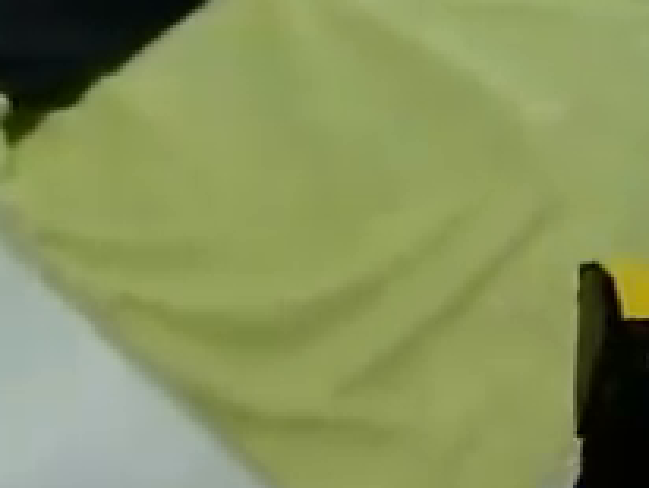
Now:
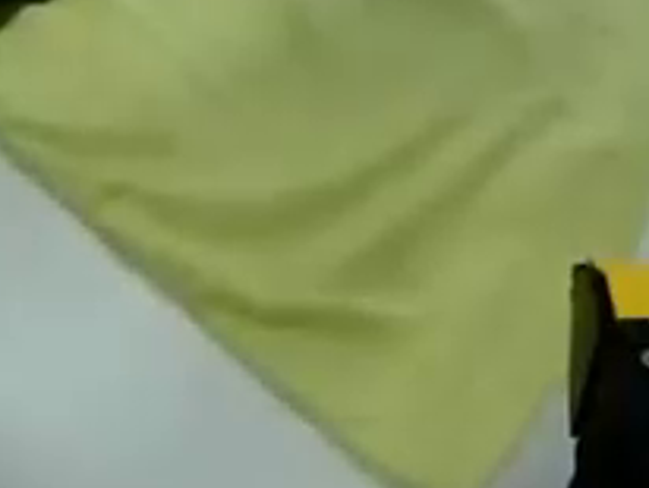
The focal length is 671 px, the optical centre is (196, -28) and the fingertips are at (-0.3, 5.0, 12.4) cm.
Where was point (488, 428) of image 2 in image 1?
out of view
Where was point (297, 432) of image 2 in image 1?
out of view
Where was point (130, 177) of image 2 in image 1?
[145, 289]
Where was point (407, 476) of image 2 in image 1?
out of view
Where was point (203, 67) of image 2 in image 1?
[217, 174]
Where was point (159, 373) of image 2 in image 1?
[166, 471]
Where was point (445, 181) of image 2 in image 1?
[450, 283]
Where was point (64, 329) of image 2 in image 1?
[81, 430]
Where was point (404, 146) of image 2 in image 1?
[411, 249]
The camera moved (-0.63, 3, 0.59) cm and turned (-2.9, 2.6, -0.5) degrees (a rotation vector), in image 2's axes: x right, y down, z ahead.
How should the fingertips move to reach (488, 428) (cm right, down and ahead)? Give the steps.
Match in image 1: out of view, so can't triangulate
Depth by eye ≈ 14.1 cm
Right of the camera ≈ 8.1 cm
Down from the camera ≈ 12.7 cm
Offset = (right, down, depth) - fingertips = (8.1, 12.7, 14.1) - (-0.3, 5.0, 12.4) = (8.4, 7.7, 1.7) cm
Between the fingers? no
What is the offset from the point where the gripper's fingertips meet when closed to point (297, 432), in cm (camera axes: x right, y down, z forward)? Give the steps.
Match in image 1: out of view, so can't triangulate
Depth by eye ≈ 14.5 cm
Right of the camera ≈ 2.7 cm
Down from the camera ≈ 12.2 cm
Offset = (right, down, depth) - fingertips = (2.7, 12.2, 14.5) - (-0.3, 5.0, 12.4) = (3.0, 7.2, 2.1) cm
Between the fingers? no
